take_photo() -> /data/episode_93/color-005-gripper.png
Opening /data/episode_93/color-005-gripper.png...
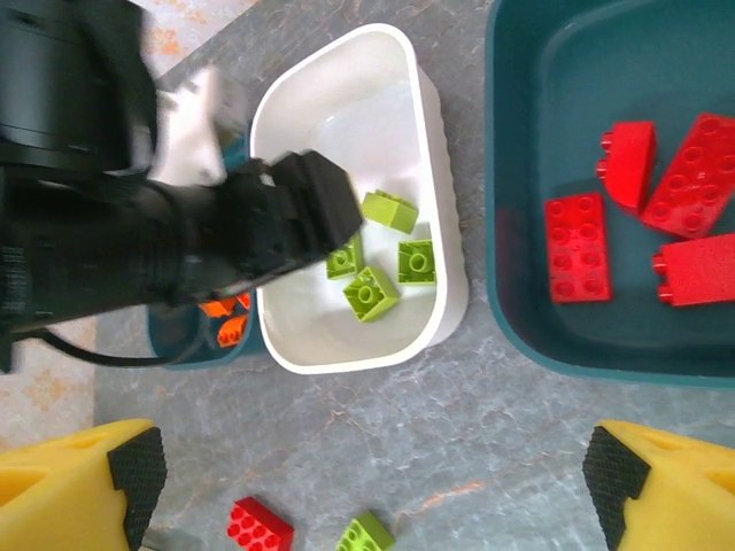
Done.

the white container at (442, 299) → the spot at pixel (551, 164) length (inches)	5
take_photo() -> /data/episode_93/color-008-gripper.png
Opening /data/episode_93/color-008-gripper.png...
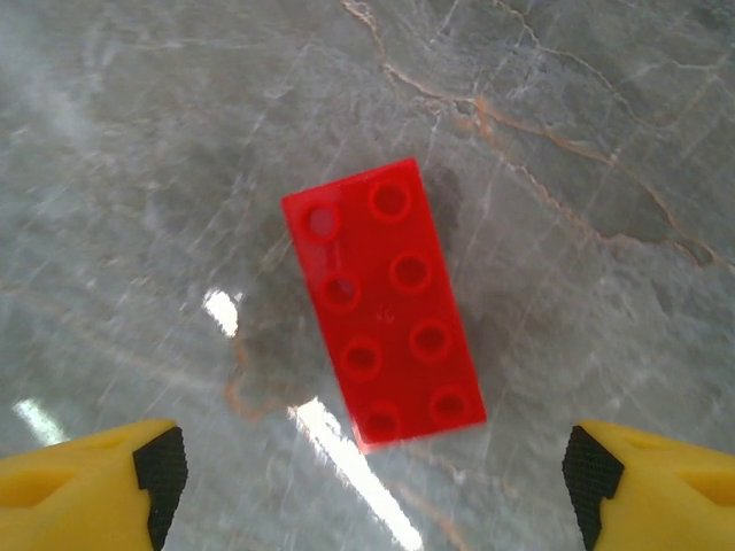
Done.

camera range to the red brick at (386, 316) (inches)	4
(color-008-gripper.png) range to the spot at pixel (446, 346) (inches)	4
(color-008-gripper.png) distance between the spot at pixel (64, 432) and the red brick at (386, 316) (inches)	4
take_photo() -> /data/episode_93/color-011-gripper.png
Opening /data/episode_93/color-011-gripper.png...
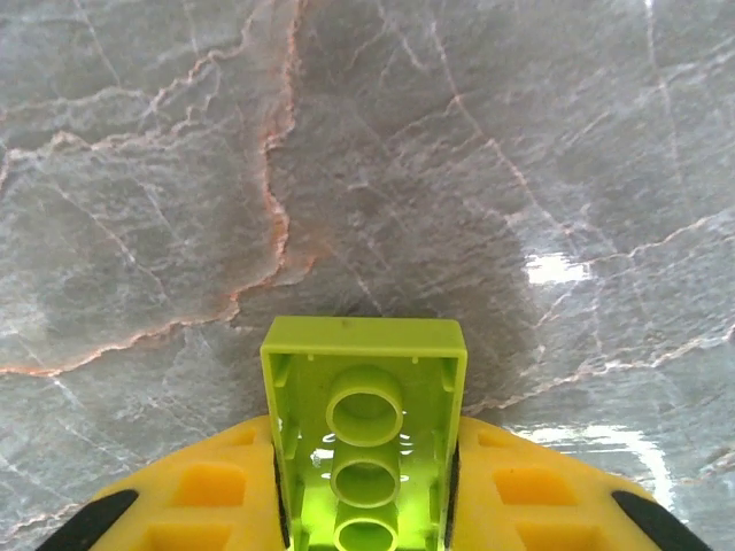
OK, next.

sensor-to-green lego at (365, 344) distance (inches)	3
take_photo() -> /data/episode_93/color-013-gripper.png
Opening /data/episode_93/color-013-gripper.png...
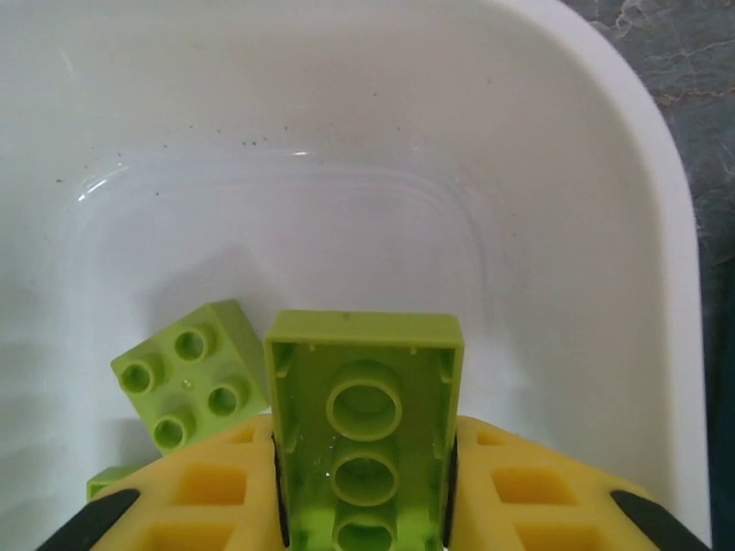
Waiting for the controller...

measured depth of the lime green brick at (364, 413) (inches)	3
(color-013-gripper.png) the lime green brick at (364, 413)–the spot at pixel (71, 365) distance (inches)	4
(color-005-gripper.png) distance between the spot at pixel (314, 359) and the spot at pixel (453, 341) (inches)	4
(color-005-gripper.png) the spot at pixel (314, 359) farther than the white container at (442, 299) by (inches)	3
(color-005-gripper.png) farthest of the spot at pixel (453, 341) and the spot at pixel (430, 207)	spot at pixel (453, 341)
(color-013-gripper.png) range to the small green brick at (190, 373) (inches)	4
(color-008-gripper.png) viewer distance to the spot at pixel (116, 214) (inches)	5
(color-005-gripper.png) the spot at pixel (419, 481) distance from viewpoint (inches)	13
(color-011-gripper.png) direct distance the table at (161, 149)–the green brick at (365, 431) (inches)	2
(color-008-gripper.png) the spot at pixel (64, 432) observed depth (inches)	5
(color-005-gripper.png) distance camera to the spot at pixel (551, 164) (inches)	12
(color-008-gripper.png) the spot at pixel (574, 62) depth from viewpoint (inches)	4
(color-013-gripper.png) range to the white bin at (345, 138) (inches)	5
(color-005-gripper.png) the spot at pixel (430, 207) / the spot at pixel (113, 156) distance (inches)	7
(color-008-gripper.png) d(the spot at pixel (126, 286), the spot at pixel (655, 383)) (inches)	6
